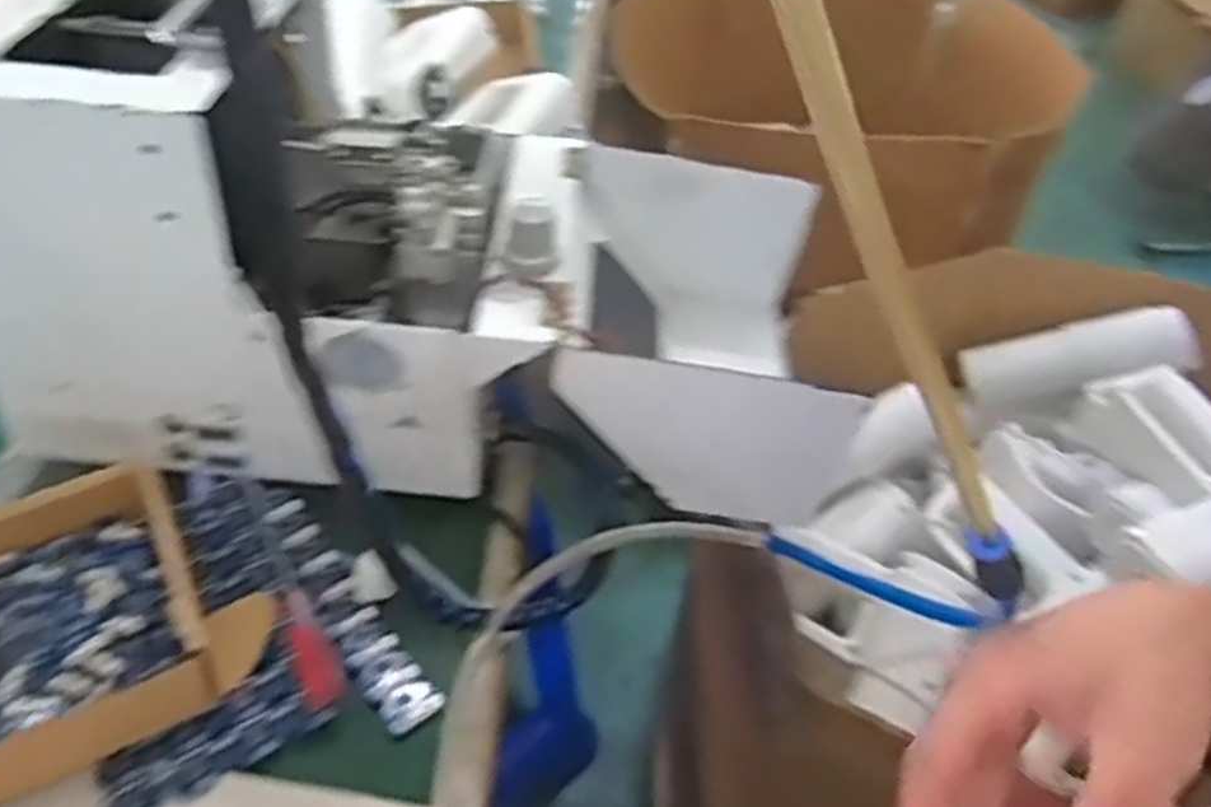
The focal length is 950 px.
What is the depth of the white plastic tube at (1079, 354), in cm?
96.8
